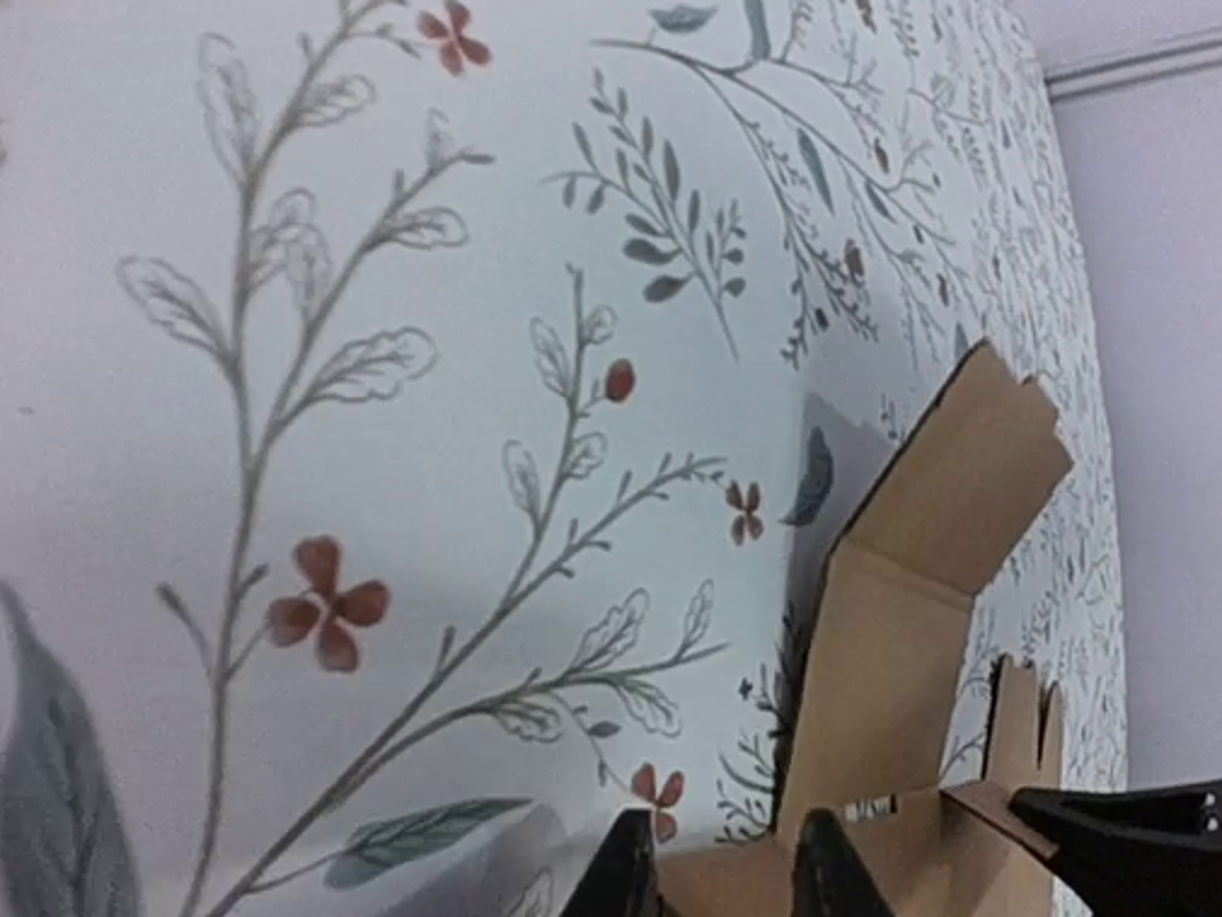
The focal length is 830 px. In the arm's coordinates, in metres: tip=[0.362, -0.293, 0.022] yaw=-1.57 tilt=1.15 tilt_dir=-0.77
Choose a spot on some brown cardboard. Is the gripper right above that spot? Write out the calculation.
Brown cardboard: at (966, 485)
Where the gripper would land: (593, 825)
Error right in the image ~ 0.106 m
Error up in the image ~ 0.063 m
Image right, in the arm's axes = (cos(yaw), sin(yaw)) = (cos(-1.57), sin(-1.57)) = (0.001, -1.000)
Image up, in the arm's axes = (-sin(yaw), cos(yaw)) = (1.000, 0.001)
Move = error right * image right + error up * image up = 0.106 * (0.001, -1.000) + 0.063 * (1.000, 0.001) = (0.063, -0.106) m
Goal = tip + move = (0.362, -0.293) + (0.063, -0.106) = (0.425, -0.399) m
Distance to move = sqrt(0.063**2 + (-0.106)**2) = 0.123 m
Lined up (within 0.02 m)? 0.123 >= 0.02, so no
